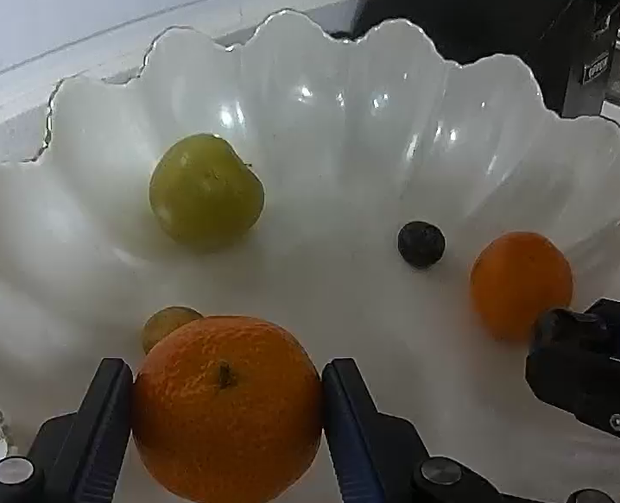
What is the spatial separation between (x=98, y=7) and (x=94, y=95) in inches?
2.90

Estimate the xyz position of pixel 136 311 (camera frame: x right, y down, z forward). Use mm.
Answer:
(-70, 24, 205)

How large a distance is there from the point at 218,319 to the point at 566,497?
0.519ft

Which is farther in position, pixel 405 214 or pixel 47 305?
pixel 405 214

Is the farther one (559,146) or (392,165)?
(392,165)

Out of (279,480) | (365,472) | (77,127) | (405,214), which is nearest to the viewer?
(365,472)

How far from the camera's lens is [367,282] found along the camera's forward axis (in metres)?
0.231

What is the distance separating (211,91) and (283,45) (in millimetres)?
47

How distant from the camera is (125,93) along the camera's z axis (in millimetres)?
224

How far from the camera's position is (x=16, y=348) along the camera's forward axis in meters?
0.149

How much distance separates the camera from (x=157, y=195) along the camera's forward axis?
0.208 m

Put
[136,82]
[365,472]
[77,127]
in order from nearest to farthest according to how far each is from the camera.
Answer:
[365,472], [77,127], [136,82]

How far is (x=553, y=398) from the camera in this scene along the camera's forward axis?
0.143m

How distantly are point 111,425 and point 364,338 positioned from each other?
0.135m

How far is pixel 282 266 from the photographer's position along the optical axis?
233 millimetres

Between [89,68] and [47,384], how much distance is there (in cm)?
18.4

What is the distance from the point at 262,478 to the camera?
105mm

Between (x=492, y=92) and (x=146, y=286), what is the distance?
0.639 feet

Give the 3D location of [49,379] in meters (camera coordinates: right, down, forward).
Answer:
(-0.084, 0.043, 0.155)

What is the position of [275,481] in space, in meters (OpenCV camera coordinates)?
(-0.006, 0.050, 0.107)

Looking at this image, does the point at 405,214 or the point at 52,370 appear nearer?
the point at 52,370

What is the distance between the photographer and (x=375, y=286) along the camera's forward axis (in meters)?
0.230

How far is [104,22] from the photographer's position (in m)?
0.255
